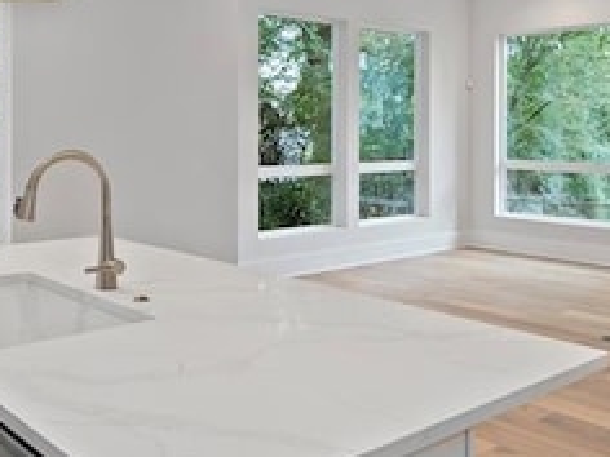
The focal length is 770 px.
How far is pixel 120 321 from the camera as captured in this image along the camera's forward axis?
183 cm

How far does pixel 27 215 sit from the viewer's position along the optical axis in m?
1.80

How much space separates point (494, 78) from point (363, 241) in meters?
2.34

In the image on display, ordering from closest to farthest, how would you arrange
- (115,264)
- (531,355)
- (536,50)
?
(531,355) < (115,264) < (536,50)

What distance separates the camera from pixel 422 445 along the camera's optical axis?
3.88 feet

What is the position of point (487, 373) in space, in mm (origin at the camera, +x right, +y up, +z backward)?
(311, -245, -1441)

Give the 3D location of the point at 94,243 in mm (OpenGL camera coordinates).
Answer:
(-762, -51, -2706)

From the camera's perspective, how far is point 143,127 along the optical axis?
4.77m

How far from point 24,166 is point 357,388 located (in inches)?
132

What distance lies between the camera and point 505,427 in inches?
143

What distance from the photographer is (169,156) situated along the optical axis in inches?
194

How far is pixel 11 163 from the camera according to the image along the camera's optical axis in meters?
4.14

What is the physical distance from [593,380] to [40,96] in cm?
334

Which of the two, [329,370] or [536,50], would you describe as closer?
[329,370]

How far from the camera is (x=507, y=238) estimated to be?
8.28m

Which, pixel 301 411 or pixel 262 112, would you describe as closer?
pixel 301 411

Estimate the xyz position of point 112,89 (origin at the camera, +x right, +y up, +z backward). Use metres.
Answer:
(-1.20, 0.87, -4.57)

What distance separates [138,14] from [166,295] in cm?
317

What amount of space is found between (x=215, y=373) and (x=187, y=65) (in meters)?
3.88

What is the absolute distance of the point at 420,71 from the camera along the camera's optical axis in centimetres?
804

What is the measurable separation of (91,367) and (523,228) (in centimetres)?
726

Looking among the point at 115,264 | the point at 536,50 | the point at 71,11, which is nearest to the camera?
the point at 115,264
